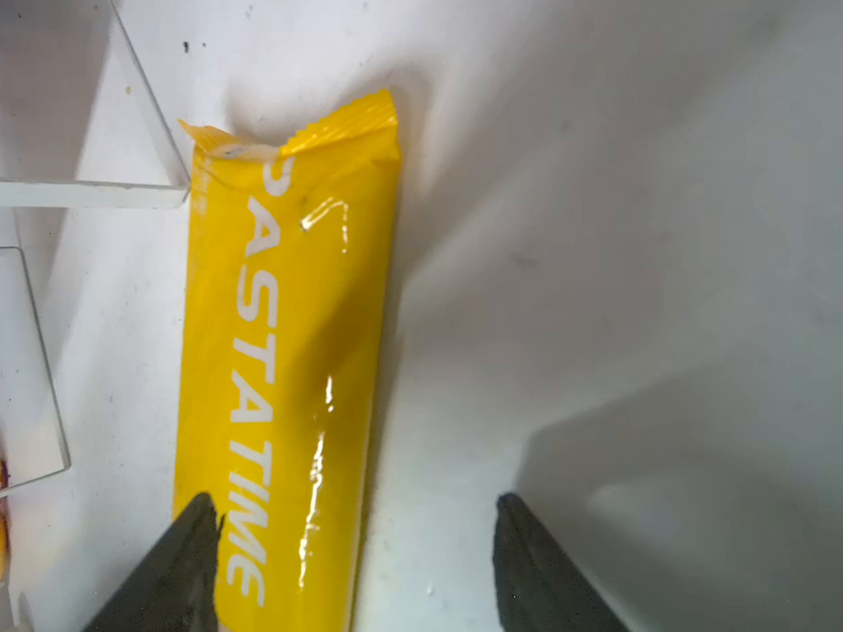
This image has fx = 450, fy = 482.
Measured from the fingertips, the yellow pack seen at (293, 208) is 6.7 cm away.
